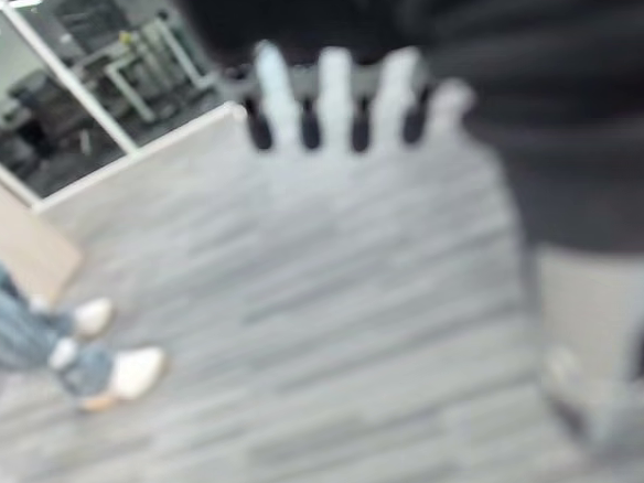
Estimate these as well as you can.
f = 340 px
Of pixel (557, 395) and pixel (96, 115), which is a longer way from the camera? Tell me briefly.
Answer: Pixel (96, 115) is further.
depth of pixel (572, 129)
Tell me briefly.
Answer: 3.3 inches or so.
Depth to pixel (513, 283), please. Tell me briefly.
Answer: Roughly 21.4 inches.
Given pixel (102, 329) and pixel (99, 225), return the one farther from the camera. Tell me briefly.
Answer: Pixel (99, 225) lies farther out.
Tell me if pixel (479, 86) is nearer to the camera than 1.3 inches. Yes or no?
Answer: No
Distance from pixel (572, 129) to pixel (99, 225)? Tell me briefly.
Answer: About 66.6 inches, straight-line.
